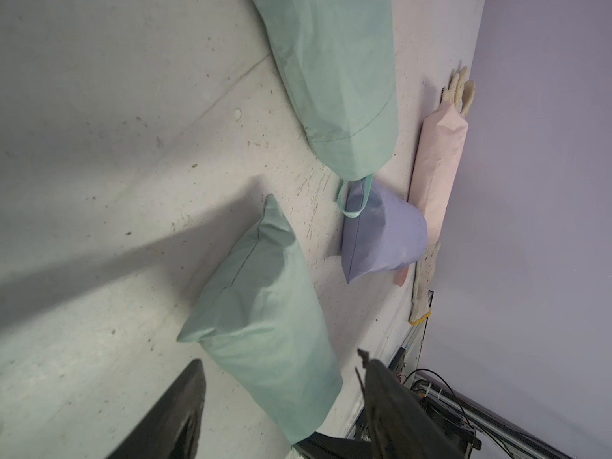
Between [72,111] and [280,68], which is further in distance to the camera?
[280,68]

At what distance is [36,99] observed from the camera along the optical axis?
7.3 cm

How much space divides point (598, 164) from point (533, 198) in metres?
0.096

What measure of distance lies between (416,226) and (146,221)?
27.1cm

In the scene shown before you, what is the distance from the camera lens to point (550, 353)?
2.018ft

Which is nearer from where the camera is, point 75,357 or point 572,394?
point 75,357

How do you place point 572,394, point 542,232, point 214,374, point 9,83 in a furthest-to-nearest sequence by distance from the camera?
point 572,394, point 542,232, point 214,374, point 9,83

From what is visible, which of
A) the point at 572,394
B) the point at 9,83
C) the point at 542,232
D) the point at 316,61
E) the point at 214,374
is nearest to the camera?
the point at 9,83

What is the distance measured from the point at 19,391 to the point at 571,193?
731 millimetres

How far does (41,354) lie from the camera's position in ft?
0.291

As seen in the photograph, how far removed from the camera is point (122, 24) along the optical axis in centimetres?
8.5

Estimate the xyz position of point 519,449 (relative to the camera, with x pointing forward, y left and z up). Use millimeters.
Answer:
(700, -524, -509)

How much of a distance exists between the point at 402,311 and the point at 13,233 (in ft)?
1.768

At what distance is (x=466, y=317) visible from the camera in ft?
2.299

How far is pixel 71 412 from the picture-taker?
10.1 centimetres

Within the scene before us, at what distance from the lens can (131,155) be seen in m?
0.096

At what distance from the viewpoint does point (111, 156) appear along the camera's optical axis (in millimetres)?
91

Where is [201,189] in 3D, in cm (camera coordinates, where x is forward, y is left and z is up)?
(12.3, 5.0, 1.8)

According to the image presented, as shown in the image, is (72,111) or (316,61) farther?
(316,61)

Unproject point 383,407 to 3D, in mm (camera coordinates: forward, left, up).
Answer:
(78, -22, -47)

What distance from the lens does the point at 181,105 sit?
0.349 feet

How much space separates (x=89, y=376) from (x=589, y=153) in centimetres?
71.2

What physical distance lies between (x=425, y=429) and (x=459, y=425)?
1.668 feet
